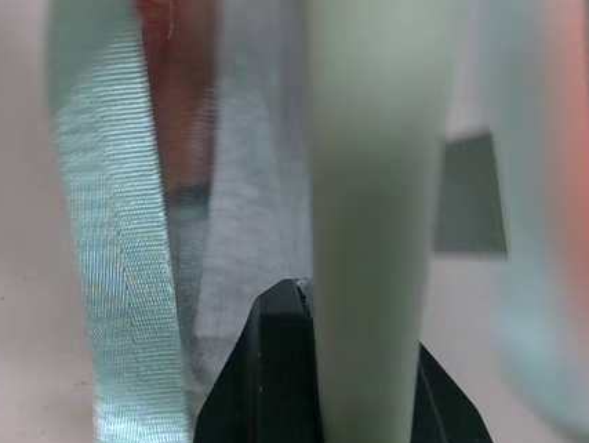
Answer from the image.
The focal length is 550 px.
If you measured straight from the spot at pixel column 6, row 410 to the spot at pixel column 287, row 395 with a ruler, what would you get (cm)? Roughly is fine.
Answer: 14 cm
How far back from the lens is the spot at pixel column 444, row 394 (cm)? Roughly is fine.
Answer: 7 cm
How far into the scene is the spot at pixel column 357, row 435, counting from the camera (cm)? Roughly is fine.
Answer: 6 cm
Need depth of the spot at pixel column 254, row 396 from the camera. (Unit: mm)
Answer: 64 mm
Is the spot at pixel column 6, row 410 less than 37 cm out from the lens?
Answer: Yes
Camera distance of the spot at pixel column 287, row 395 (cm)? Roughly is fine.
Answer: 6 cm
